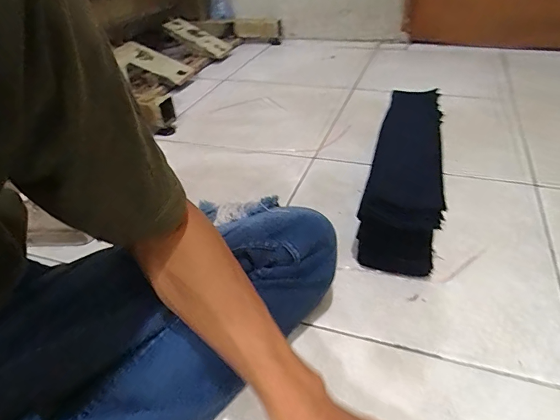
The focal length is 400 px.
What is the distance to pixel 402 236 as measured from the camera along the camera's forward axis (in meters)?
0.54

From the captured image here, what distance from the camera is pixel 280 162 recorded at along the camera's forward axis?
2.699 feet

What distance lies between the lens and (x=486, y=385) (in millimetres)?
414

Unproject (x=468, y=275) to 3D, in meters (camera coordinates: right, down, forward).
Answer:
(0.247, 0.086, 0.529)

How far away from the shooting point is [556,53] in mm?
1154

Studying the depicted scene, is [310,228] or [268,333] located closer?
[268,333]

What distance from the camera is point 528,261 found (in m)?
0.55

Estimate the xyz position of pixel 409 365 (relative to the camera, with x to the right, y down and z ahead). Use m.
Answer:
(0.140, 0.168, 0.438)

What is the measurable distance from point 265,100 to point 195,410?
86.9cm

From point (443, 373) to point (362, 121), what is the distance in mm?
619

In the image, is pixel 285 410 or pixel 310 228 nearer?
pixel 285 410

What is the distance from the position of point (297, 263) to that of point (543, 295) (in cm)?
32.0

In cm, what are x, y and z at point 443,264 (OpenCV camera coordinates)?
(22.0, 7.4, 54.3)

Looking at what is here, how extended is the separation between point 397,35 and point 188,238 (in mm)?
1262

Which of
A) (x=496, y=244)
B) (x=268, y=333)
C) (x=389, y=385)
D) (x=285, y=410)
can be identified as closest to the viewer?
(x=285, y=410)

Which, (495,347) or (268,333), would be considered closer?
(268,333)

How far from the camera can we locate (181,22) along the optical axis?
1.42 metres

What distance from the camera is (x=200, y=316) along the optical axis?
350 mm

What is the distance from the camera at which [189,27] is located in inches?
55.85

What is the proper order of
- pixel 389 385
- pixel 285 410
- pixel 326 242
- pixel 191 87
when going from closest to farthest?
pixel 285 410
pixel 389 385
pixel 326 242
pixel 191 87

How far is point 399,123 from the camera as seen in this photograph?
841 mm

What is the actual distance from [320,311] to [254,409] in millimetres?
144

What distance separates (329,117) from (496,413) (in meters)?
0.73
